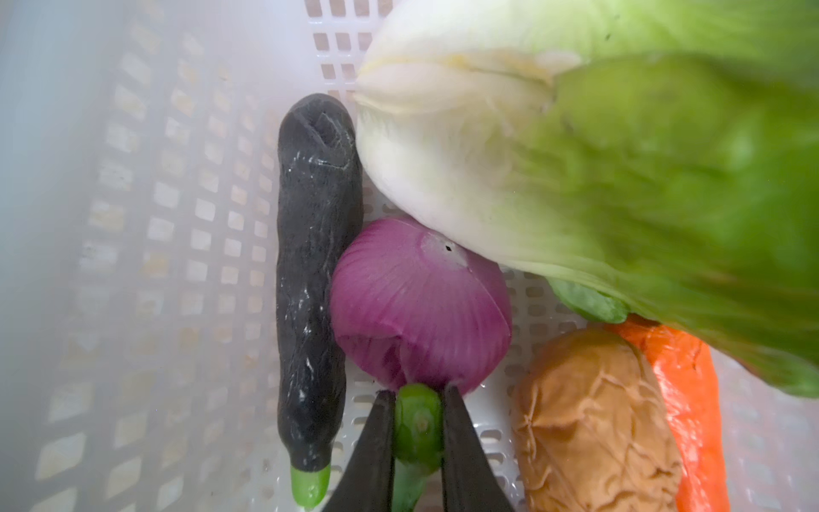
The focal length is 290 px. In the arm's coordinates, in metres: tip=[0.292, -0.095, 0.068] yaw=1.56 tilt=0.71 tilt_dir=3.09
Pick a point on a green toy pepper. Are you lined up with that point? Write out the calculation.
Green toy pepper: at (416, 426)
Going straight down, the gripper lands at: (411, 408)
Error right in the image ≈ 0.001 m
Error up in the image ≈ 0.001 m
Image right, in the arm's axes = (cos(yaw), sin(yaw)) = (cos(1.56), sin(1.56)) = (0.011, 1.000)
Image up, in the arm's axes = (-sin(yaw), cos(yaw)) = (-1.000, 0.011)
Move = error right * image right + error up * image up = 0.001 * (0.011, 1.000) + 0.001 * (-1.000, 0.011) = (-0.001, 0.001) m
Goal = tip + move = (0.292, -0.095) + (-0.001, 0.001) = (0.291, -0.094) m
Distance to move = sqrt((-0.001)^2 + 0.001^2) = 0.001 m
Lined up (within 0.02 m)? 0.001 < 0.02, so yes
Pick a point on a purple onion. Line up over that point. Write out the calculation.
Purple onion: at (421, 305)
Going straight down, the gripper lands at: (411, 408)
Error right in the image ≈ 0.004 m
Error up in the image ≈ 0.031 m
Image right, in the arm's axes = (cos(yaw), sin(yaw)) = (cos(1.56), sin(1.56)) = (0.011, 1.000)
Image up, in the arm's axes = (-sin(yaw), cos(yaw)) = (-1.000, 0.011)
Move = error right * image right + error up * image up = 0.004 * (0.011, 1.000) + 0.031 * (-1.000, 0.011) = (-0.031, 0.004) m
Goal = tip + move = (0.292, -0.095) + (-0.031, 0.004) = (0.261, -0.091) m
Distance to move = sqrt((-0.031)^2 + 0.004^2) = 0.031 m
Already lined up (within 0.02 m)? 0.031 >= 0.02, so no
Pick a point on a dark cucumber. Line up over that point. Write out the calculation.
Dark cucumber: at (315, 266)
Going straight down, the gripper lands at: (411, 408)
Error right in the image ≈ -0.040 m
Error up in the image ≈ 0.047 m
Image right, in the arm's axes = (cos(yaw), sin(yaw)) = (cos(1.56), sin(1.56)) = (0.011, 1.000)
Image up, in the arm's axes = (-sin(yaw), cos(yaw)) = (-1.000, 0.011)
Move = error right * image right + error up * image up = -0.040 * (0.011, 1.000) + 0.047 * (-1.000, 0.011) = (-0.047, -0.039) m
Goal = tip + move = (0.292, -0.095) + (-0.047, -0.039) = (0.245, -0.134) m
Distance to move = sqrt((-0.047)^2 + (-0.039)^2) = 0.061 m
Already lined up (within 0.02 m)? 0.061 >= 0.02, so no
